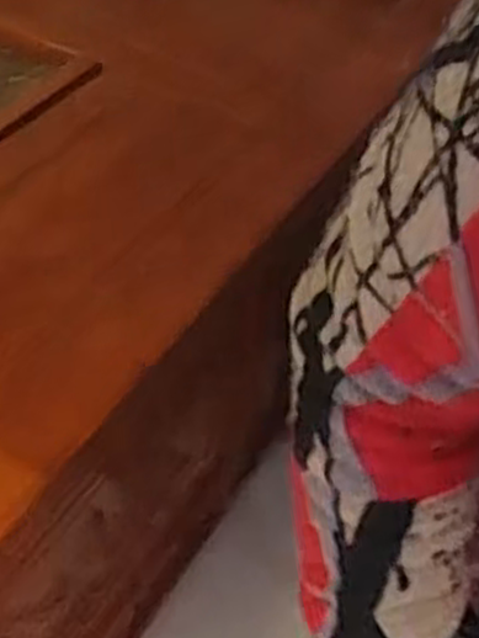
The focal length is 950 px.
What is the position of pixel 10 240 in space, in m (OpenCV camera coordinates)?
(-0.168, -0.057, 0.686)

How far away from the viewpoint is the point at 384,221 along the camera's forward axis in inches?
12.00

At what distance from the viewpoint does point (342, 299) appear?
1.144ft

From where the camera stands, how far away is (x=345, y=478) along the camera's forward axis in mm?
406

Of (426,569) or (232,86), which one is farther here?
(232,86)

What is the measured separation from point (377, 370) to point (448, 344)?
0.046 meters

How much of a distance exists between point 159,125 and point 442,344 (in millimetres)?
553

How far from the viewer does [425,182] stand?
0.270 metres

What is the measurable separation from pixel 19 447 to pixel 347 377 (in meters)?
0.275

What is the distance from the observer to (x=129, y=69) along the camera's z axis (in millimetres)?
876

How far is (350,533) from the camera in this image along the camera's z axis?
41.5cm

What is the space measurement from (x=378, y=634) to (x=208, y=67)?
645mm

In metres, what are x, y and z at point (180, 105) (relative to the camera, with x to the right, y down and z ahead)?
(-0.054, -0.195, 0.853)

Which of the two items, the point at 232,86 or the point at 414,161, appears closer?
the point at 414,161

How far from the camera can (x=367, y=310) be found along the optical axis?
0.331 m

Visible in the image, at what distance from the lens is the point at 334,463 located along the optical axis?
40.6 centimetres

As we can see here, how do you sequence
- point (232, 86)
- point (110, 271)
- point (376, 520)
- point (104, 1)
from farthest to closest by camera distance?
1. point (104, 1)
2. point (232, 86)
3. point (110, 271)
4. point (376, 520)

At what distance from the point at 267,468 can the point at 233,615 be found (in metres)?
0.206

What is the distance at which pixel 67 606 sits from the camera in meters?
0.850

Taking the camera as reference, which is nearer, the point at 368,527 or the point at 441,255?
the point at 441,255

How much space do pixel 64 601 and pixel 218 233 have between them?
34.9 cm

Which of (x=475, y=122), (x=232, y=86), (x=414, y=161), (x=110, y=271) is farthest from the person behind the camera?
(x=232, y=86)

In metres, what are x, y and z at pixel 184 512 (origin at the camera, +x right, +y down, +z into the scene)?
(-0.063, 0.216, 1.092)
